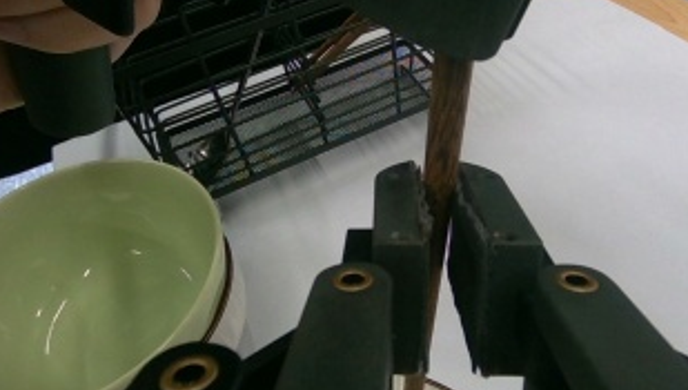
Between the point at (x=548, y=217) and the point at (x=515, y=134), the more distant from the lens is the point at (x=515, y=134).
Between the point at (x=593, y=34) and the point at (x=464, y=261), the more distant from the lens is the point at (x=593, y=34).
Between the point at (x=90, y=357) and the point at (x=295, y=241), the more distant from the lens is the point at (x=295, y=241).
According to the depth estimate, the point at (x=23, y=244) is 9.8 inches from the camera.
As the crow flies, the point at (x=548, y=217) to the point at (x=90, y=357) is 10.3 inches.
